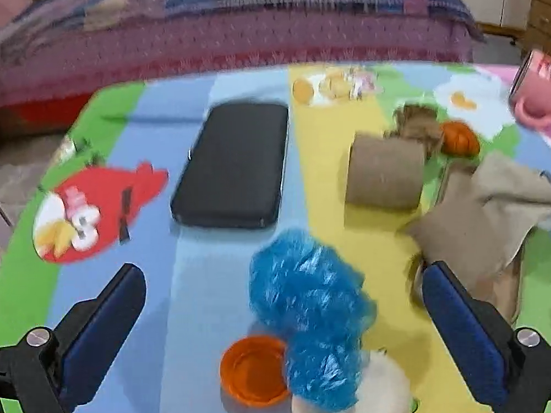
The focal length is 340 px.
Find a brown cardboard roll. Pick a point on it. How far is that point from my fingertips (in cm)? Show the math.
Where the fingertips would meet: pixel (281, 260), depth ≈ 13.1 cm
Brown cardboard roll: pixel (383, 170), depth ≈ 23.1 cm
Ahead = object depth - fingertip depth = 23.1 - 13.1 = 10.0 cm
Right of the fingertips ≈ 7.2 cm
Down from the fingertips ≈ -3.6 cm
Total distance = √(ahead² + right² + down²) = √(10.0² + 7.2² + (-3.6)²) = 12.8 cm
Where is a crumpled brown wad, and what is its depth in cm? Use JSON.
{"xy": [416, 122], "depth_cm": 28.1}
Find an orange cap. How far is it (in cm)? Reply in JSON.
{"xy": [252, 374], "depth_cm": 15.8}
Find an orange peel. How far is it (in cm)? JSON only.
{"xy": [460, 138], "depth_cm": 27.8}
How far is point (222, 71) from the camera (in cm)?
107.5
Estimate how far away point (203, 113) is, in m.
0.356
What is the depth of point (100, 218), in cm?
25.2
